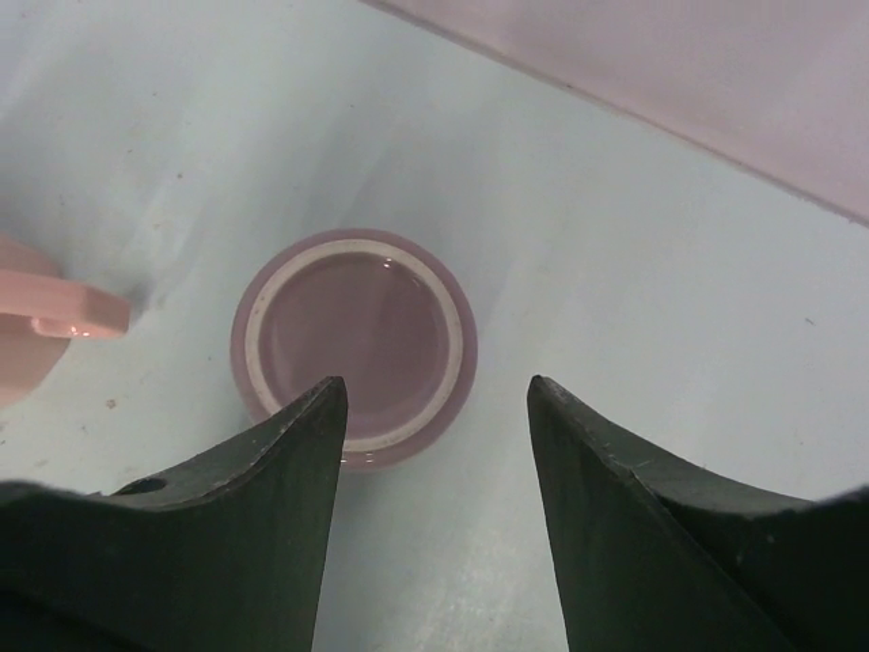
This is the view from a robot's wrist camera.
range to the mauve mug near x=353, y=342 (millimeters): 178
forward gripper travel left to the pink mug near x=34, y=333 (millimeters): 67
